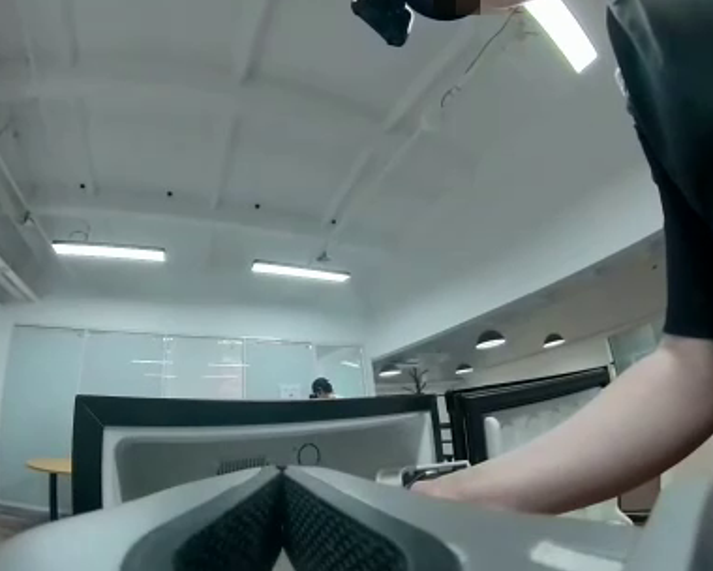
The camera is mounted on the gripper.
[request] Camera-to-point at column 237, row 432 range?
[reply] around 0.21 m
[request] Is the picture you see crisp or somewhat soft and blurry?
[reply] Somewhat soft and blurry
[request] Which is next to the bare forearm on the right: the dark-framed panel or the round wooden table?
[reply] The dark-framed panel
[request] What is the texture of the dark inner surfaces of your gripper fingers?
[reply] Bumpy, with a fine textured pattern
